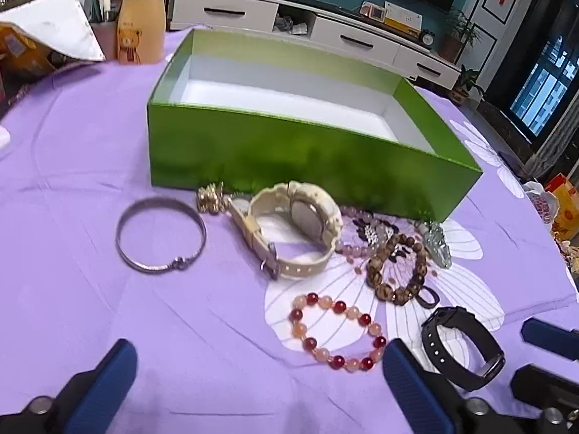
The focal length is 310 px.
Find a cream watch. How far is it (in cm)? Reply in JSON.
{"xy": [310, 207], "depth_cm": 20.1}
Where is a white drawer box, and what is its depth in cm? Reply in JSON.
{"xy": [220, 10], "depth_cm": 137.9}
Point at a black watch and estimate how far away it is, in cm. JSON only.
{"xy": [451, 317], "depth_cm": 20.0}
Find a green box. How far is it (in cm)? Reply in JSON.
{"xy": [251, 113], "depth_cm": 18.1}
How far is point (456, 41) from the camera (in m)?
1.622
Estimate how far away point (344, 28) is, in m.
1.494
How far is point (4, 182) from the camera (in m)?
0.199
